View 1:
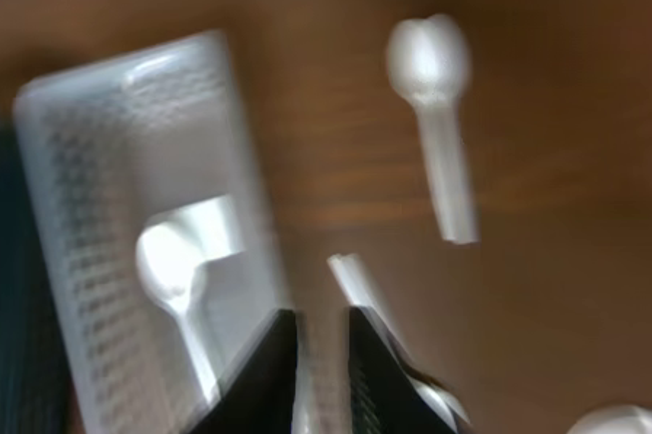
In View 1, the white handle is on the right.
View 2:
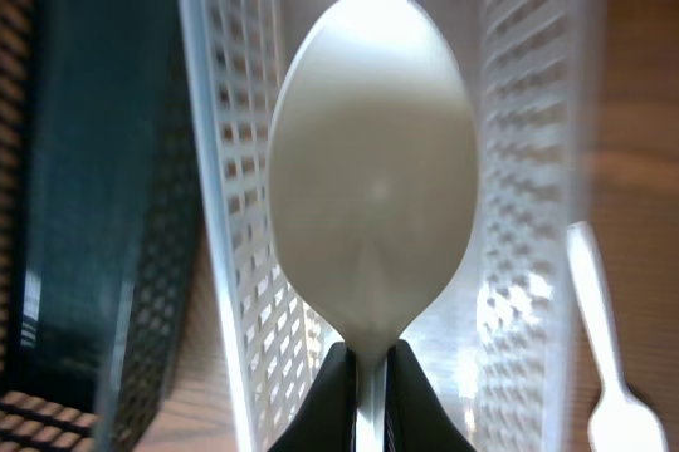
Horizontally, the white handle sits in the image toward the right.
